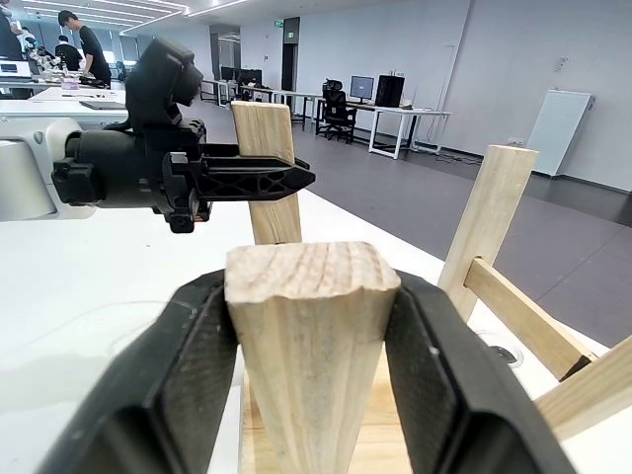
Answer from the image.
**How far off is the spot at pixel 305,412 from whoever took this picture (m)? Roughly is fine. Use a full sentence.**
Seen from the camera, the spot at pixel 305,412 lies at a depth of 0.10 m.

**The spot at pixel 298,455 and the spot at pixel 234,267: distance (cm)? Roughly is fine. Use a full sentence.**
A string stretched from the spot at pixel 298,455 to the spot at pixel 234,267 would measure 8 cm.

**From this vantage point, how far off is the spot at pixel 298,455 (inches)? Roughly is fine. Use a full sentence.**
The camera sees the spot at pixel 298,455 at a depth of 4 in.

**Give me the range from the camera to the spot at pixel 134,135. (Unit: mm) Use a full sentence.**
Relative to the camera, the spot at pixel 134,135 sits at a depth of 187 mm.

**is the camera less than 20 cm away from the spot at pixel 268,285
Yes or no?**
Yes

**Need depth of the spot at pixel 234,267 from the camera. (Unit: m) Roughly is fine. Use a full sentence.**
The spot at pixel 234,267 lies at roughly 0.08 m from the camera.

